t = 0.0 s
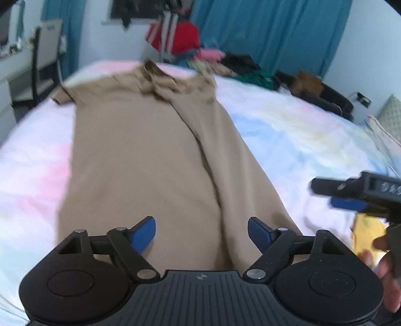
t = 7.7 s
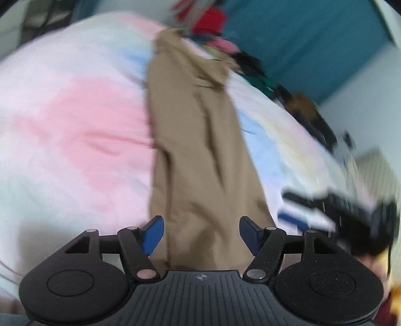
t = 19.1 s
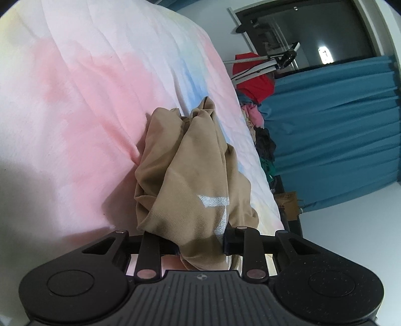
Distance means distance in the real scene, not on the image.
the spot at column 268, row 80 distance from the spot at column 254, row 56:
0.21 m.
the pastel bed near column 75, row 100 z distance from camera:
0.11 m.
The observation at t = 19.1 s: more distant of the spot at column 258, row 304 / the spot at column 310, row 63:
The spot at column 310, row 63.
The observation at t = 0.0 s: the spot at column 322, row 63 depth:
1.51 m.
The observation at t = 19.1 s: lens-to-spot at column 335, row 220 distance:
1.71 m.
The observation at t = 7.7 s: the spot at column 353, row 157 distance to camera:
1.33 m.
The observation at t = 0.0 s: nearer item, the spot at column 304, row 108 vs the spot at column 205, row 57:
The spot at column 304, row 108.
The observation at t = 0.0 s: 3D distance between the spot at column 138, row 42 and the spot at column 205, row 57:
0.67 m.
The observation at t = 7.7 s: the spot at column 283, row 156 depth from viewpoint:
0.50 m.
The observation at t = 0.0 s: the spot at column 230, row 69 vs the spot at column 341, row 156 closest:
The spot at column 341, row 156.
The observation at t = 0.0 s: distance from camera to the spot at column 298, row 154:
0.35 m.
